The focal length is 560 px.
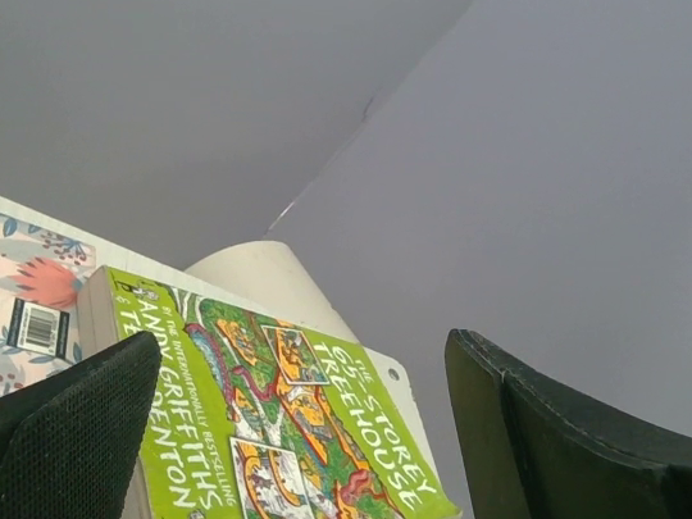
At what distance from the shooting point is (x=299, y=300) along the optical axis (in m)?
0.647

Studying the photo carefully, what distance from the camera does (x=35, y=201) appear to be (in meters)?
0.533

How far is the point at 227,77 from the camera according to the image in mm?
577

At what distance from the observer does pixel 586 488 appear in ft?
0.241

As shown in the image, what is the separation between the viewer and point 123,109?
0.517 meters

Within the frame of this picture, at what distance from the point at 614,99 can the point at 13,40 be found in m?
0.612

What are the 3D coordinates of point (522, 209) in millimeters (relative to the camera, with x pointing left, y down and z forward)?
(-225, -64, 719)

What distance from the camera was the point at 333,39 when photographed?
25.01 inches

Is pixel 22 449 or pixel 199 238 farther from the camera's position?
pixel 199 238

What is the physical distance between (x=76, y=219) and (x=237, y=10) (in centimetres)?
28.0

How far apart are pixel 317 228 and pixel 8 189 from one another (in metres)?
0.465

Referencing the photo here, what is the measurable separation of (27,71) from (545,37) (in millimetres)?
573

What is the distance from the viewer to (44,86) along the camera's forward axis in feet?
1.444

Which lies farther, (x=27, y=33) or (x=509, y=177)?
(x=509, y=177)

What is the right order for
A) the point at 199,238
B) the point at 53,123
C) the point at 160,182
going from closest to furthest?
the point at 53,123
the point at 160,182
the point at 199,238

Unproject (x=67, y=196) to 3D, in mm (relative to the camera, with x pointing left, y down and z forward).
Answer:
(284, -64, 556)

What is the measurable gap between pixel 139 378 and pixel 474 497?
84 millimetres

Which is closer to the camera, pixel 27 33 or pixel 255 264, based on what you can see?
pixel 27 33

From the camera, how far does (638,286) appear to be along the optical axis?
657 mm

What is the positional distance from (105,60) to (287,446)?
14.58 inches

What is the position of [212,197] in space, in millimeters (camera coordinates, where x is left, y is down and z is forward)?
(179, -82, 738)

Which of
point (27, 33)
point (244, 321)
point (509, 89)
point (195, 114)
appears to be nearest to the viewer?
point (244, 321)

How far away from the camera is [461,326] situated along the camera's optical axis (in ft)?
2.530
